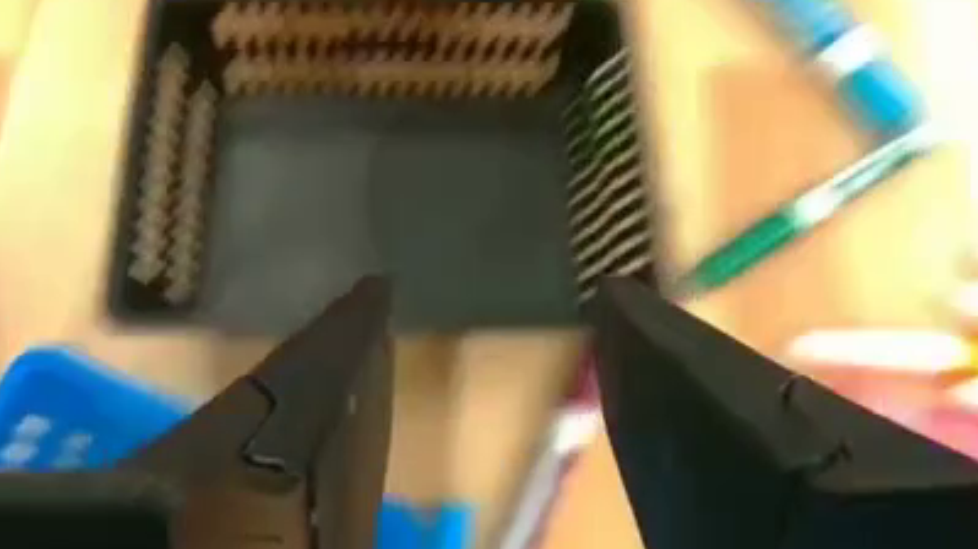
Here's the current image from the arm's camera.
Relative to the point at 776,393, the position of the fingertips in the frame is higher.
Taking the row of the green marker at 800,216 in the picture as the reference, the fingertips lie below it.
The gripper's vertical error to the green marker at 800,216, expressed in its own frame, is 5.3 centimetres down.
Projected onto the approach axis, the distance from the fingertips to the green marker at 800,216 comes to 16.2 centimetres.
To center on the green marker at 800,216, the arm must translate right.
